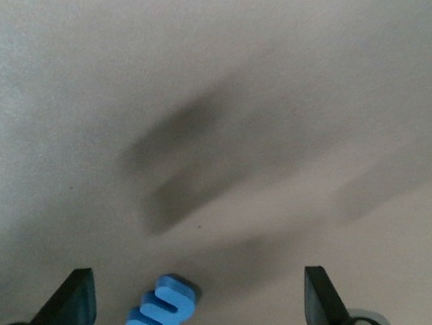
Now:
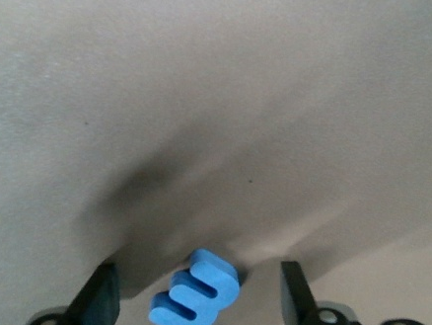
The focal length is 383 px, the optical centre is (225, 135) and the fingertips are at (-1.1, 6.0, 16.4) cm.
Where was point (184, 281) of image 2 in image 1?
[151, 301]
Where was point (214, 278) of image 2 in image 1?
[175, 299]
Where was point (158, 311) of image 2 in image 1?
[131, 323]
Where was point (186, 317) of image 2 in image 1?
out of view
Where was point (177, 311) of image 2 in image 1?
[146, 322]
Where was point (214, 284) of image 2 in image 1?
[175, 304]
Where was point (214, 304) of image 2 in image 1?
[176, 318]
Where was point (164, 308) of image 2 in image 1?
[136, 320]
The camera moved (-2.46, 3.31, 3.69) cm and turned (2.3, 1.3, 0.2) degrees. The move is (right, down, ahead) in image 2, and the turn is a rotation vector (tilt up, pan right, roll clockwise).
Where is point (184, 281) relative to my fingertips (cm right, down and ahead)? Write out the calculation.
In image 1: (151, 301)
Lens distortion: small
With the camera's turn undone = (151, 301) rotated by (-2.3, -1.3, -0.2) degrees = (141, 321)
Disparity in x = 141 − 184 = -43 px
Pixels from centre = 141 − 225 = -84 px
Depth = (focal length × move right − pixels from centre × move ahead) / disparity = (383 × (-2.46) − (-84) × 3.69) / (-43) = (-942.18 − (-309.96)) / (-43) = -632.22 / (-43) = 14.7 cm
Right of the camera = (x − centre x) × depth / focal length = (184 − 225) × 14.7 / 383 = -1.6 cm
Down from the camera = (y − centre y) × depth / focal length = (281 − 135) × 14.7 / 383 = 5.6 cm
Offset = (right, down, depth) − fingertips = (-1.6, 5.6, 14.7) − (-1.1, 6.0, 16.4) = (-0.5, -0.4, -1.7) cm
Between the fingers? yes
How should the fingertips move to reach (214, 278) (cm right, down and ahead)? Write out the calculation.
In image 1: (175, 299)
Lens distortion: small
With the camera's turn undone = (175, 299) rotated by (-2.3, -1.3, -0.2) degrees = (166, 318)
Disparity in x = 166 − 214 = -48 px
Pixels from centre = 166 − 225 = -59 px
Depth = (focal length × move right − pixels from centre × move ahead) / disparity = (383 × (-2.46) − (-59) × 3.69) / (-48) = (-942.18 − (-217.71)) / (-48) = -724.47 / (-48) = 15.1 cm
Right of the camera = (x − centre x) × depth / focal length = (214 − 225) × 15.1 / 383 = -0.4 cm
Down from the camera = (y − centre y) × depth / focal length = (278 − 135) × 15.1 / 383 = 5.6 cm
Offset = (right, down, depth) − fingertips = (-0.4, 5.6, 15.1) − (-1.1, 6.0, 16.4) = (0.7, -0.4, -1.3) cm
Between the fingers? yes
